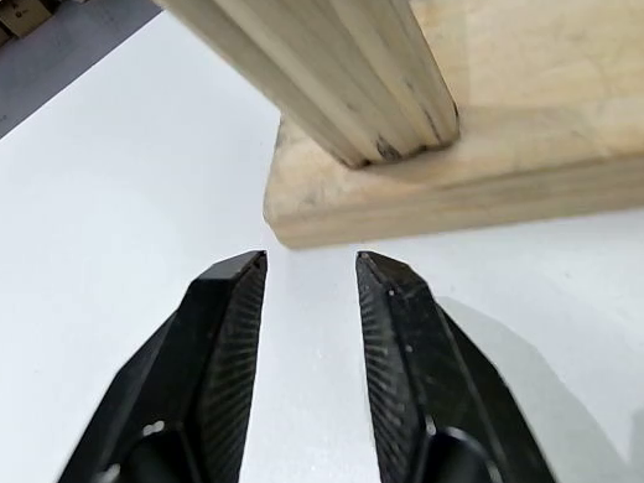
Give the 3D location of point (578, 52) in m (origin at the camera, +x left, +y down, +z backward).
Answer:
(-0.081, -0.059, -0.119)

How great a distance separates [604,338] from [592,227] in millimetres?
34

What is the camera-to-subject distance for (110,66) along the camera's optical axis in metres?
0.352

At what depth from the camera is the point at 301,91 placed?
0.102 m

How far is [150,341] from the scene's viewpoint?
6.6 centimetres

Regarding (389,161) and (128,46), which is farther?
(128,46)

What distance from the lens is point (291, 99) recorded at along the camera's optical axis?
105 millimetres

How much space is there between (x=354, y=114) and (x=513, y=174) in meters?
0.049

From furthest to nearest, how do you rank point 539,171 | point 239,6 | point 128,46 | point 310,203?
point 128,46 > point 310,203 > point 539,171 > point 239,6

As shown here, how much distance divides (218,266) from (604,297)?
10.3 cm

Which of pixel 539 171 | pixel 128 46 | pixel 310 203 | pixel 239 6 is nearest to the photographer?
pixel 239 6

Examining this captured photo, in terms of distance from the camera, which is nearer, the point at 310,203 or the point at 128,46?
the point at 310,203

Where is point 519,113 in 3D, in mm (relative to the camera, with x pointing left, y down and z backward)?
(-61, -40, -117)

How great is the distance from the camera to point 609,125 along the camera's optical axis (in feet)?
0.336

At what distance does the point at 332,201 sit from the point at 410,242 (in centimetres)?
3.2

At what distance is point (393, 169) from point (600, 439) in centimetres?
9.2

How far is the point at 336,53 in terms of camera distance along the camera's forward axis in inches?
3.64

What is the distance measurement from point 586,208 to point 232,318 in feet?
0.360

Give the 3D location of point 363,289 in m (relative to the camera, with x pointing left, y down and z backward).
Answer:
(-0.010, 0.012, -0.093)

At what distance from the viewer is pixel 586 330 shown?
102mm

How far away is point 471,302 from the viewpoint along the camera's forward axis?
4.60 inches

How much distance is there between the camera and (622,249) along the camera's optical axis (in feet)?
0.352
